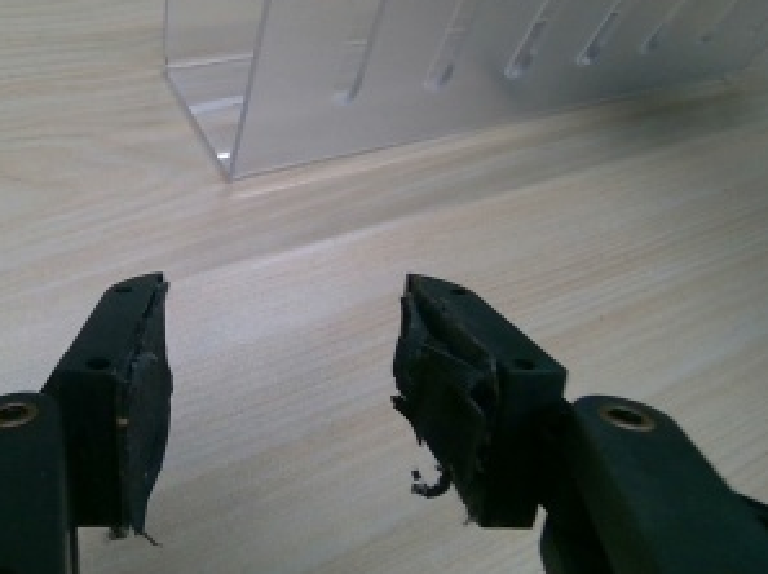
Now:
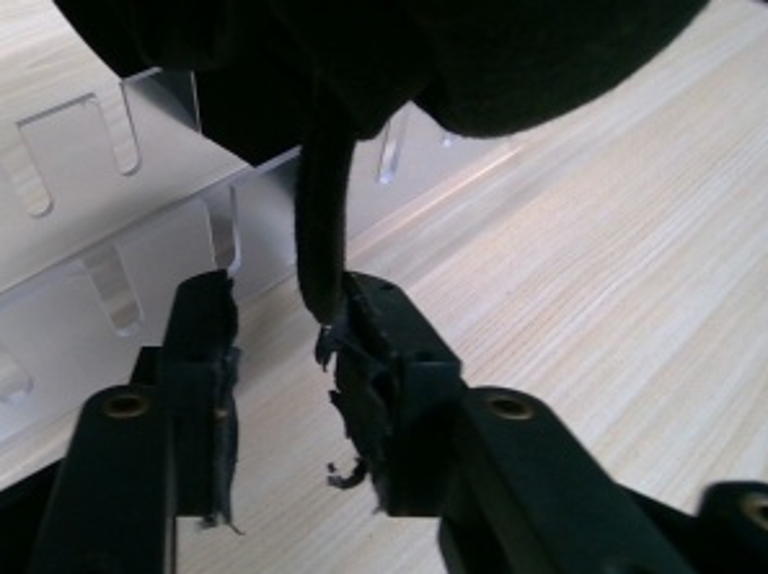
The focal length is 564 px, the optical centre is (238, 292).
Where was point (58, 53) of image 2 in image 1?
out of view
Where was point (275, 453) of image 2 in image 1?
[509, 240]
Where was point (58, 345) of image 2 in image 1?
[396, 52]
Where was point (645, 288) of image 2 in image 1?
out of view
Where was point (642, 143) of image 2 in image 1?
out of view
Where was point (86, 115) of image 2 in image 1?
out of view
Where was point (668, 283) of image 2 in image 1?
out of view
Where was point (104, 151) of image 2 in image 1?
out of view
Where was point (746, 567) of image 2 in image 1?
on the gripper
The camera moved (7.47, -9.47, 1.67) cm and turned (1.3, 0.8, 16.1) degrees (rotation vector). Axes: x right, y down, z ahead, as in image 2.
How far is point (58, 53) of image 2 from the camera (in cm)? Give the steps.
Match in image 1: out of view, so can't triangulate
Depth by eye ~ 33.0 cm
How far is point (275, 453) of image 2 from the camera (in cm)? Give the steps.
Match in image 1: (509, 240)
Lens distortion: small
With the camera's turn undone = (509, 240) rotated by (-1.3, -0.8, -16.1) degrees = (476, 182)
Disparity in y = 182 - 453 = -271 px
Pixels from centre = 182 - 292 = -110 px
Depth = (focal length * move down - pixels from centre * move ahead) / disparity = (564 * (-9.47) - (-110) * 1.67) / (-271) = (-5341.08 - (-183.7)) / (-271) = -5157.38 / (-271) = 19.0 cm
